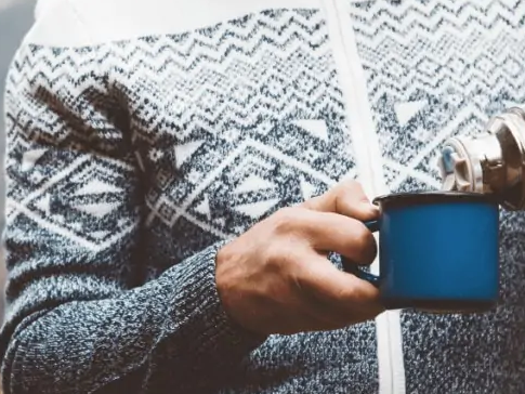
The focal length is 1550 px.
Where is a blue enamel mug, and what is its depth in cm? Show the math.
Pixel: (436, 251)
Edges: (345, 265), (499, 257)
Apparent span = √((499 − 345)² + (265 − 257)²) = 154 px
Physical span ≈ 10.5 cm
Depth = focal length × physical span ÷ apparent span = 1550 × 10.5 ÷ 154 = 105.7 cm
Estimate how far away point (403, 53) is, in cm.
141.2
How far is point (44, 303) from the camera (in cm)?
138.7
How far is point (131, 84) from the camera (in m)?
1.40
